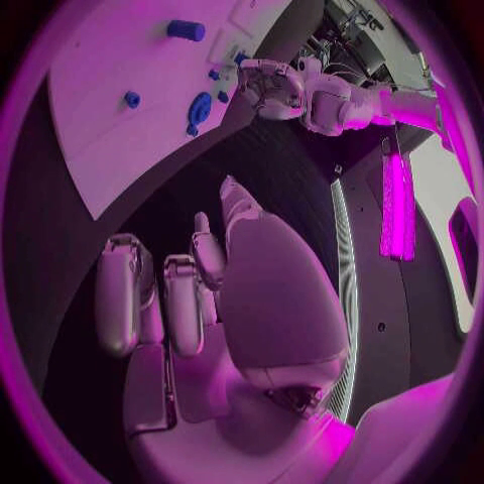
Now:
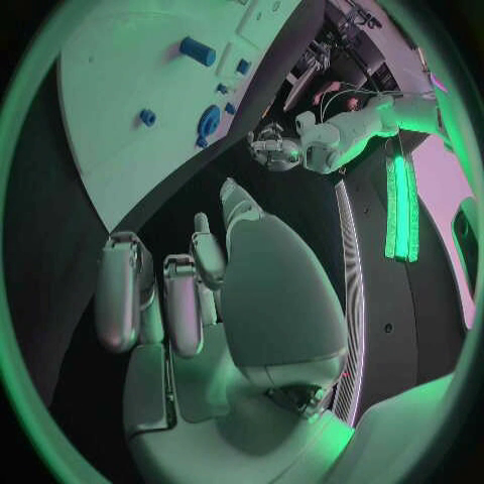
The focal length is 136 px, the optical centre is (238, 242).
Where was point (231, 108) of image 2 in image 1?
[224, 97]
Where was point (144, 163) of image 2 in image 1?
[129, 149]
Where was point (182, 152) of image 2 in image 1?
[170, 140]
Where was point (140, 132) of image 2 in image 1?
[125, 115]
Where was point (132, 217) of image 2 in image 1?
[116, 207]
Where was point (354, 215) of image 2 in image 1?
[349, 213]
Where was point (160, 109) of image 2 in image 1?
[146, 91]
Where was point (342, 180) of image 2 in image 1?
[338, 179]
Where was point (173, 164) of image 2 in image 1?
[162, 152]
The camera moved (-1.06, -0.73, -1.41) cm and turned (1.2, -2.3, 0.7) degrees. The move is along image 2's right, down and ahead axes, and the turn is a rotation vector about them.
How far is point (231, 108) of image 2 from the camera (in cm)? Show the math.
Same point in image 1: (224, 97)
Lens distortion: small
Without the rotation = (224, 97) rotated by (-1.2, 2.3, -0.7) degrees = (228, 104)
Disparity in y = 104 - 108 = -4 px, too small to triangulate
Estimated depth ~ 26.2 cm
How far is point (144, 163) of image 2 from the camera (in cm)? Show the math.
Same point in image 1: (129, 149)
Lens distortion: too large to triangulate
Estimated depth ~ 16.0 cm
